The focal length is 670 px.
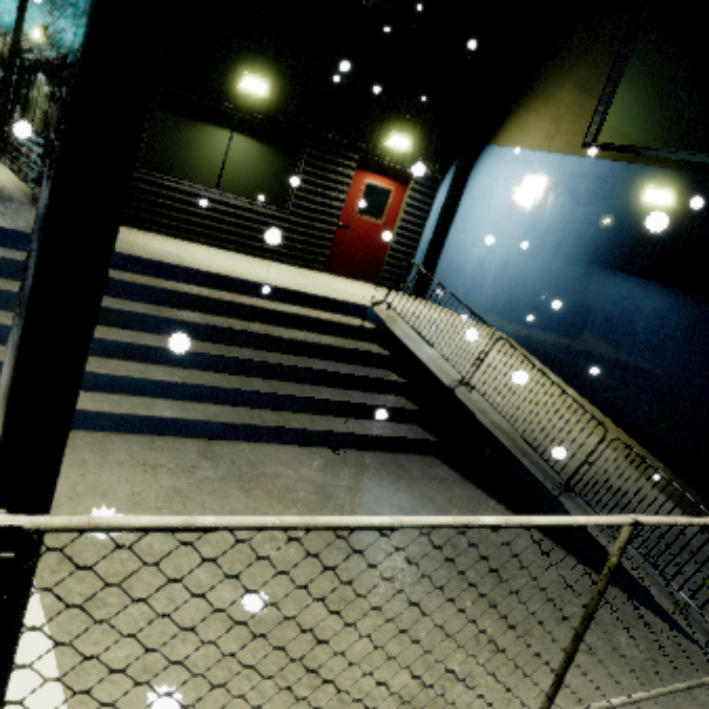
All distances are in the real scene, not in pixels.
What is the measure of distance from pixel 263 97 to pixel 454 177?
15.6 ft

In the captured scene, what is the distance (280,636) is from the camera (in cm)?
474

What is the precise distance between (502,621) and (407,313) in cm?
672

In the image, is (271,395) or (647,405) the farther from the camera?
(647,405)

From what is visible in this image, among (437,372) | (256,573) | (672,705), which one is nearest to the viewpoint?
(256,573)

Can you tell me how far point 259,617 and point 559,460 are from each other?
16.1ft

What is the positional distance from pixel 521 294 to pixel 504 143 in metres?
3.30

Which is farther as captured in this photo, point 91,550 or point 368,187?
point 368,187

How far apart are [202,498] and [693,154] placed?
31.4 ft

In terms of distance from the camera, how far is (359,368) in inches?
405

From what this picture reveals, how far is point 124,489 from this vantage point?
5.87m

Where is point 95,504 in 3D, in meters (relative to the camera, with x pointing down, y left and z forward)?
(1.27, 2.20, 5.47)

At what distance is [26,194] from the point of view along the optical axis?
11.4 meters

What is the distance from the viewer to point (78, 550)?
189 inches

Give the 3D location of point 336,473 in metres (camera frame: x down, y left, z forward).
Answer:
(1.39, 0.24, 7.96)

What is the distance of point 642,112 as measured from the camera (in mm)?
12144

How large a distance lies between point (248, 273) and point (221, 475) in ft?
14.8

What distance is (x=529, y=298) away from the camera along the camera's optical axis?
43.6ft

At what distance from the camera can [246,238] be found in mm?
12692

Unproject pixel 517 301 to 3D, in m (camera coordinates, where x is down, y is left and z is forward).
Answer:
(-1.05, -3.08, 13.52)

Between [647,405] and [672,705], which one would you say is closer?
[672,705]

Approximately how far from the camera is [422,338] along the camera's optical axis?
10636mm

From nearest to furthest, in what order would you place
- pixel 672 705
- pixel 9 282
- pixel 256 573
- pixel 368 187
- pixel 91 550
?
pixel 91 550 < pixel 256 573 < pixel 672 705 < pixel 9 282 < pixel 368 187
